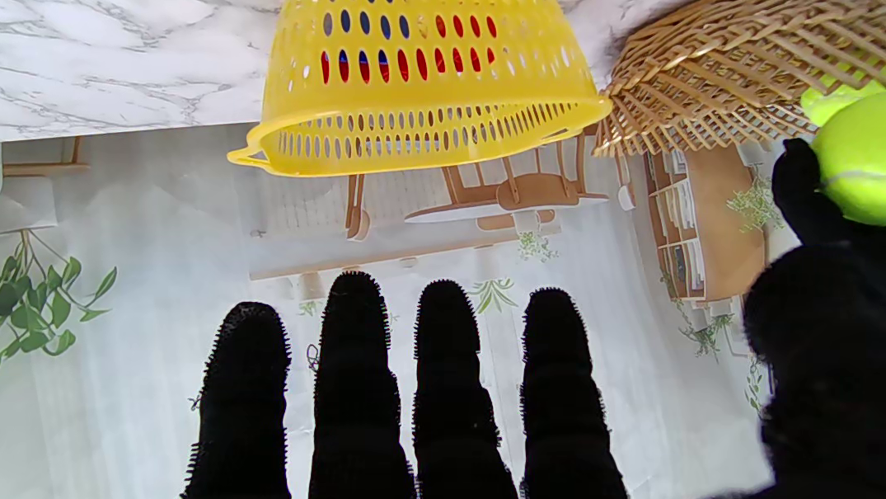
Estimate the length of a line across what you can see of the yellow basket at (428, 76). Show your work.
Physical size ≈ 12.8 cm
Edge pixels: (269, 70), (582, 53)
Size in the image = √((582 − 269)² + (70 − 53)²) = 313 px
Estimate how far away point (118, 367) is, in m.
0.554
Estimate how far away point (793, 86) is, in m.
0.231
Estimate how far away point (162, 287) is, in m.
0.577
